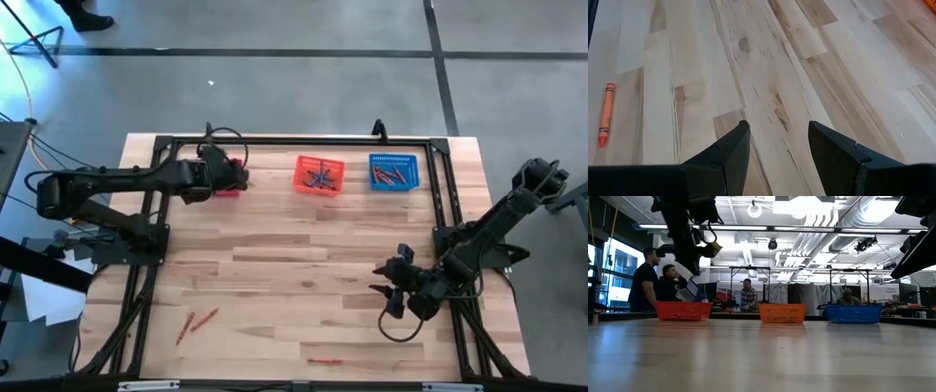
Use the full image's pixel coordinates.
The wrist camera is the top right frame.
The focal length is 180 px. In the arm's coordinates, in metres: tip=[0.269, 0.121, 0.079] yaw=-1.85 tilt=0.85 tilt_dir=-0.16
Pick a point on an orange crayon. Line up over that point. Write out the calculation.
Orange crayon: pixel (606, 113)
Spot straight below the gripper: (787, 154)
Error right in the picture ≈ -0.231 m
Error up in the picture ≈ 0.053 m
Picture right, in the arm's axes = (cos(yaw), sin(yaw)) = (cos(-1.85), sin(-1.85)) = (-0.276, -0.961)
Picture up, in the arm's axes = (-sin(yaw), cos(yaw)) = (0.961, -0.276)
Move = error right * picture right + error up * picture up = -0.231 * (-0.276, -0.961) + 0.053 * (0.961, -0.276) = (0.115, 0.207) m
Goal = tip + move = (0.269, 0.121) + (0.115, 0.207) = (0.384, 0.328) m
Distance to move = sqrt(0.115^2 + 0.207^2) = 0.237 m
Lined up to begin with (within 0.02 m)? 0.237 >= 0.02, so no
